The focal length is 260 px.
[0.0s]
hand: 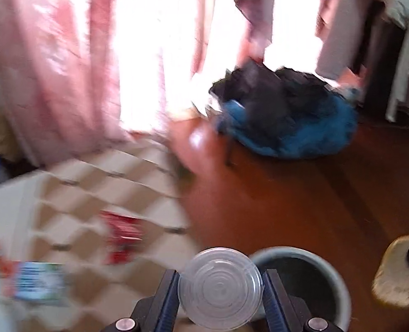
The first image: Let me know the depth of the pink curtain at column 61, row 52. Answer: 71.3 centimetres
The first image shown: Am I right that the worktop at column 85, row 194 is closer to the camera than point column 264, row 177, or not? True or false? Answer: True
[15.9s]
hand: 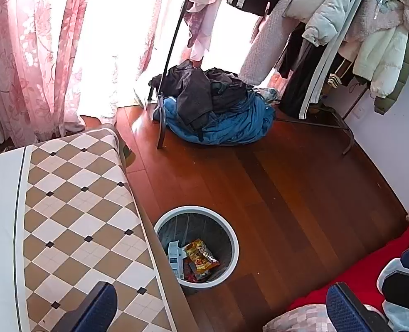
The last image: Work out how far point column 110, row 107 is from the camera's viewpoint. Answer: 123.4 centimetres
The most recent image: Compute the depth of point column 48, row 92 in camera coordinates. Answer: 98.2 centimetres
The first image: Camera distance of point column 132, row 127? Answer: 112.6 centimetres
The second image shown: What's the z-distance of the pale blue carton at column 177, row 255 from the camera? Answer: 82.7 centimetres
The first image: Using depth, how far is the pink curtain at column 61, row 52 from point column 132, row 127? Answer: 49.7 centimetres
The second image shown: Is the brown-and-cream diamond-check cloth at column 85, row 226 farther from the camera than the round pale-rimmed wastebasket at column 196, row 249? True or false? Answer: False
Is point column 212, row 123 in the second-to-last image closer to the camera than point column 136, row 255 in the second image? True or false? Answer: False
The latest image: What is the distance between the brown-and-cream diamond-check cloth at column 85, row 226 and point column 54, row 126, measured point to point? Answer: 87.8 centimetres
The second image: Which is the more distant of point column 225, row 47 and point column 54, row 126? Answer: Point column 225, row 47
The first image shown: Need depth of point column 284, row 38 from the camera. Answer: 110.6 centimetres
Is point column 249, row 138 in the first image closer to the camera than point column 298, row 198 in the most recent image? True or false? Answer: True
